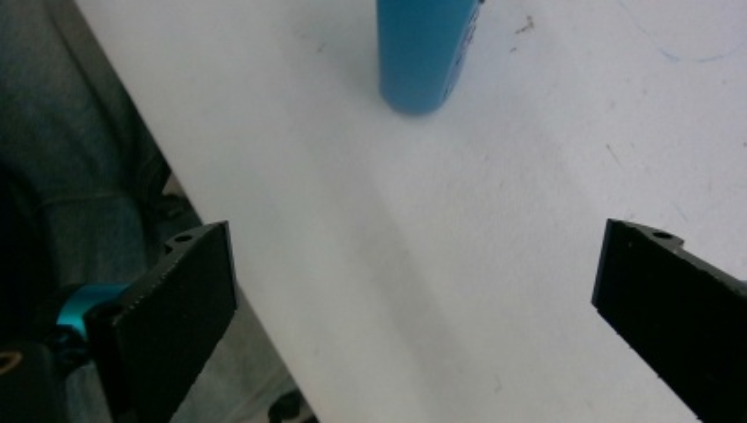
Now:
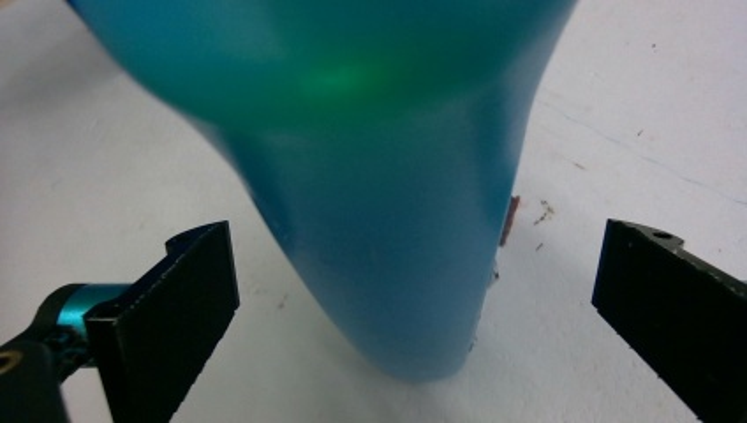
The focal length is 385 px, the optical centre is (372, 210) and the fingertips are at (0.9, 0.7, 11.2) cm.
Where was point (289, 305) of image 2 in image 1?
[326, 51]
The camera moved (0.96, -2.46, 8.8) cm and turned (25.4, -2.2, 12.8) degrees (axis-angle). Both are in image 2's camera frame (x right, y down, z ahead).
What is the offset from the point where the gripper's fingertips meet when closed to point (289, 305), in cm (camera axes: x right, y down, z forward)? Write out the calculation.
In image 1: (326, 51)
Lens distortion: small
Without the rotation = (326, 51) rotated by (-25.4, 2.2, -12.8) degrees = (331, 240)
Parallax in y = 240 − 305 = -65 px
Pixels from centre = 240 − 210 = 30 px
Depth = (focal length × move down − pixels from centre × move ahead) / parallax = (385 × (-2.46) − 30 × 8.8) / (-65) = (-947.1 − 264) / (-65) = -1211.1 / (-65) = 18.6 cm
Right of the camera = (x − centre x) × depth / focal length = (289 − 372) × 18.6 / 385 = -4.0 cm
Down from the camera = (y − centre y) × depth / focal length = (305 − 210) × 18.6 / 385 = 4.6 cm
From the fingertips = (right, down, depth) − fingertips = (-4.0, 4.6, 18.6) − (0.9, 0.7, 11.2) = (-4.9, 3.9, 7.4) cm
Between the fingers? no
